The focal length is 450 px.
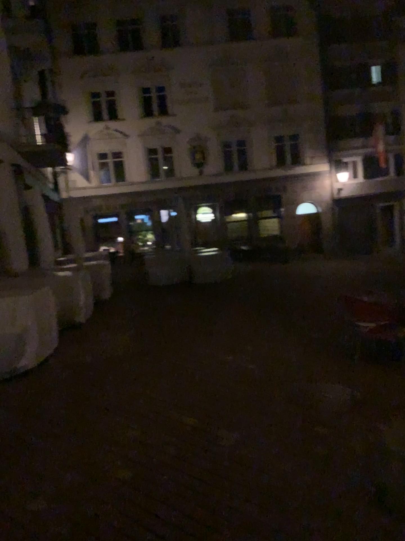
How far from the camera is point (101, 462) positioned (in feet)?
10.3

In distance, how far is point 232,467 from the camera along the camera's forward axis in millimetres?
3057

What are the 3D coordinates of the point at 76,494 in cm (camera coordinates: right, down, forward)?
(-77, 141, 278)

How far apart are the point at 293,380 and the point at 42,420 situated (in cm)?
246

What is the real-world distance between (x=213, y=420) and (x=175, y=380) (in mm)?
1063

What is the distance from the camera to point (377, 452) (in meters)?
3.06

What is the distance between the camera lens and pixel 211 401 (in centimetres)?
421

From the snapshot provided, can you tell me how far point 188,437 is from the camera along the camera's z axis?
3.51 metres

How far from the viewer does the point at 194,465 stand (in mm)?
3100

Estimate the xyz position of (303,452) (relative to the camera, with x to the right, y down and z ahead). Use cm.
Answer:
(73, 133, 322)

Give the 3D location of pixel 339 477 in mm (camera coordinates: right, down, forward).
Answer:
(878, 1352, 2877)

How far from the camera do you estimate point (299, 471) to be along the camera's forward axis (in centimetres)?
297

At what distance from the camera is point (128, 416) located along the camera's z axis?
392 centimetres

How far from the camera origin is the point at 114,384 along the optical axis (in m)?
4.70
